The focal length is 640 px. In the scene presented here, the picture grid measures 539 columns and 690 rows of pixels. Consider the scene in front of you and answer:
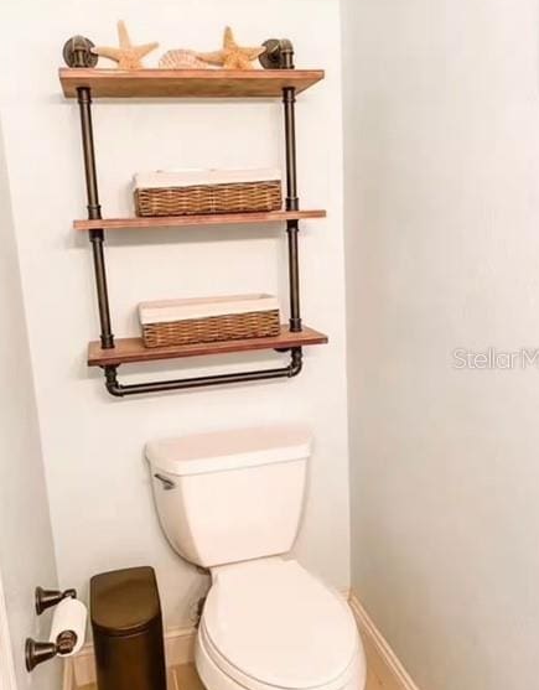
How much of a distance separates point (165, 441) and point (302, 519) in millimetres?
504

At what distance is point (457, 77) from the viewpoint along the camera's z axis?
132 cm

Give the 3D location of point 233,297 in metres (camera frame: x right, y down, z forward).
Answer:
(-0.10, -0.14, 1.87)

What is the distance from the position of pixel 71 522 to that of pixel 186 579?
41cm

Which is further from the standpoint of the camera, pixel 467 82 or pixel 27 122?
pixel 27 122

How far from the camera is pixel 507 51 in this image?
46.0 inches

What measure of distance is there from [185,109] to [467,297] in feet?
3.16

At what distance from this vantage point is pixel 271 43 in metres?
1.74

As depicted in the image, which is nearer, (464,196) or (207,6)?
(464,196)

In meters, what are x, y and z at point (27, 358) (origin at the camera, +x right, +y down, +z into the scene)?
(-0.64, 0.04, 1.71)

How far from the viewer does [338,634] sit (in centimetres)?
147

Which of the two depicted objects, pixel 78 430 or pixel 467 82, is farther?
pixel 78 430

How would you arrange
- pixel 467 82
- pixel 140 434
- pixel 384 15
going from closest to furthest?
pixel 467 82
pixel 384 15
pixel 140 434

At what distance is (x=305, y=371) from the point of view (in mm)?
2012

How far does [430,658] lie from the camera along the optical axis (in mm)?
1645

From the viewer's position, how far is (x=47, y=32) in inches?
65.6

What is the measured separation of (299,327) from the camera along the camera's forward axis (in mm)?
1855

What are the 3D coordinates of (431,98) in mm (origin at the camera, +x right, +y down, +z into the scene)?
(355, -540, 1426)

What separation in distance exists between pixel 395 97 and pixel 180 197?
584mm

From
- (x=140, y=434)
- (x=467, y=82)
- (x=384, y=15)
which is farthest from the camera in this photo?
(x=140, y=434)

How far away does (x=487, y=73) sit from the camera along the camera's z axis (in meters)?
1.23

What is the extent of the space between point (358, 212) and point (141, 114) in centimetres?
66

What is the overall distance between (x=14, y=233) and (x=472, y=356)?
3.91 feet
